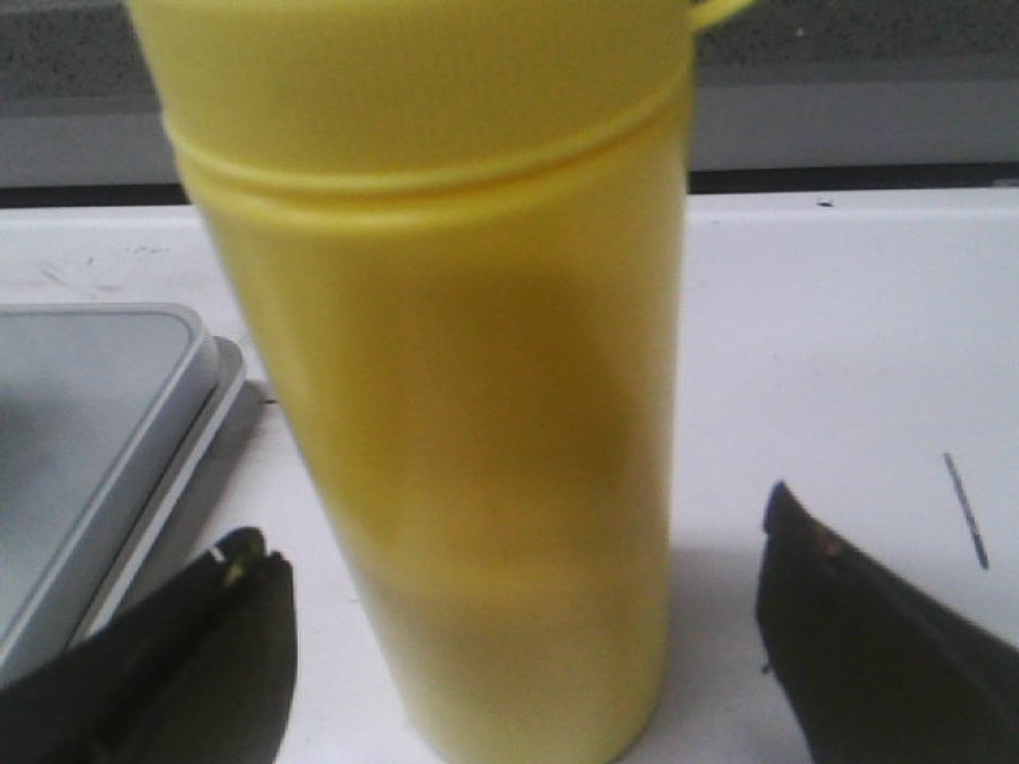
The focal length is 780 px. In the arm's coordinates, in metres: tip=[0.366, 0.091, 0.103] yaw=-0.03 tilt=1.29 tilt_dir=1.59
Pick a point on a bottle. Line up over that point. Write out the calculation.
Bottle: at (480, 400)
Where the gripper would land: (520, 576)
Error right in the picture ≈ 0.002 m
Error up in the picture ≈ 0.000 m
Picture right, in the arm's axes = (cos(yaw), sin(yaw)) = (cos(-0.03), sin(-0.03)) = (1.000, -0.030)
Picture up, in the arm's axes = (-sin(yaw), cos(yaw)) = (0.030, 1.000)
Move = error right × picture right + error up × picture up = 0.002 × (1.000, -0.030) + 0.000 × (0.030, 1.000) = (0.002, 0.000) m
Target = tip + move = (0.366, 0.091) + (0.002, 0.000) = (0.368, 0.091) m
Distance to move = √(0.002² + 0.000²) = 0.002 m
Already lined up (within 0.02 m)? 0.002 < 0.02, so yes
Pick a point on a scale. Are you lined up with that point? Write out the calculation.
Scale: at (96, 432)
Where the gripper would land: (520, 576)
Error right in the picture ≈ -0.118 m
Error up in the picture ≈ 0.087 m
Picture right, in the arm's axes = (cos(yaw), sin(yaw)) = (cos(-0.03), sin(-0.03)) = (1.000, -0.030)
Picture up, in the arm's axes = (-sin(yaw), cos(yaw)) = (0.030, 1.000)
Move = error right × picture right + error up × picture up = -0.118 × (1.000, -0.030) + 0.087 × (0.030, 1.000) = (-0.115, 0.091) m
Target = tip + move = (0.366, 0.091) + (-0.115, 0.091) = (0.251, 0.182) m
Distance to move = √((-0.115)² + 0.091²) = 0.147 m
Lined up (within 0.02 m)? 0.147 ≥ 0.02, so no
